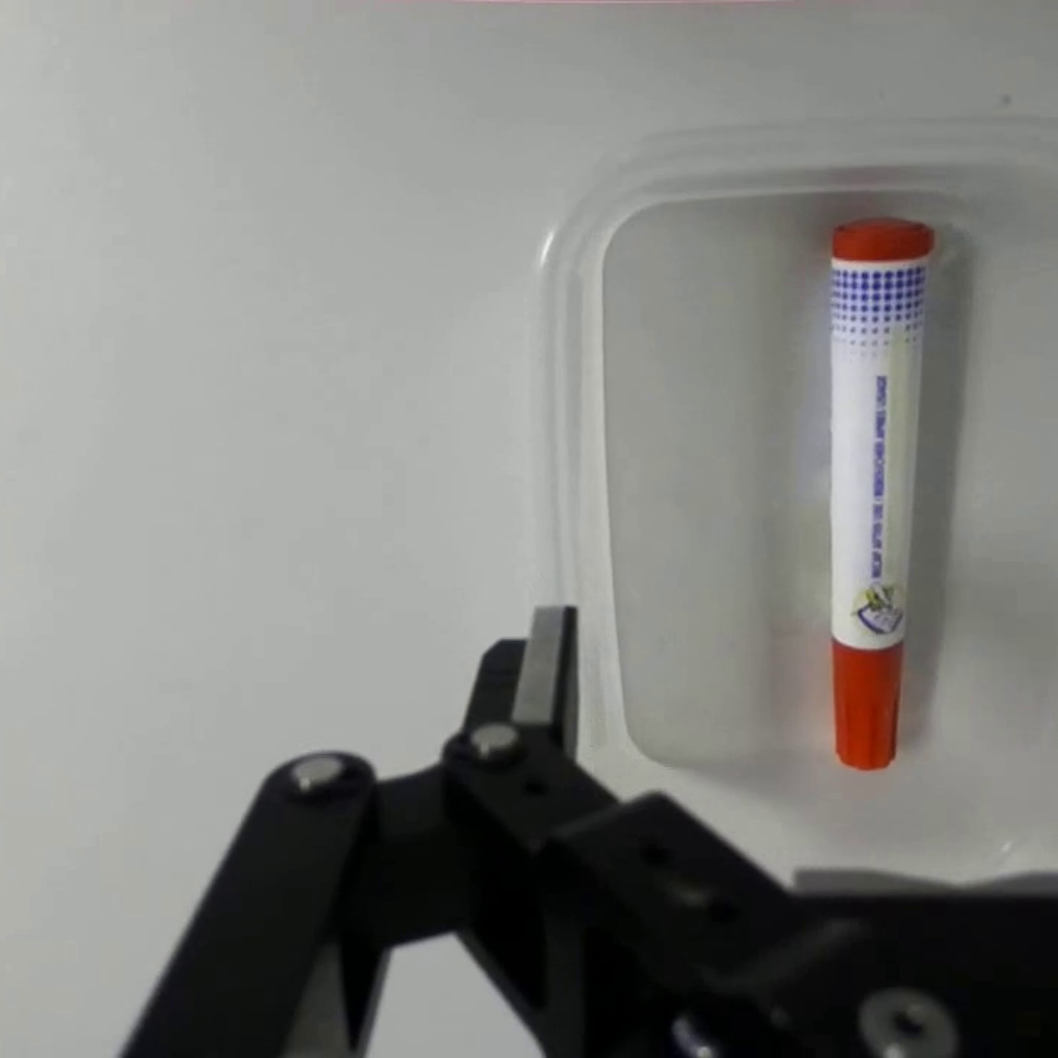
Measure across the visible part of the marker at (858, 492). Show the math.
Actual span ≈ 1.9 cm
Edges: (830, 491), (911, 495)
Span in pixels = √((911 − 830)² + (495 − 491)²) = 81 px
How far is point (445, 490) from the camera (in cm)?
24.8
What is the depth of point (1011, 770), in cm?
29.3
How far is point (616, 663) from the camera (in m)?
0.27
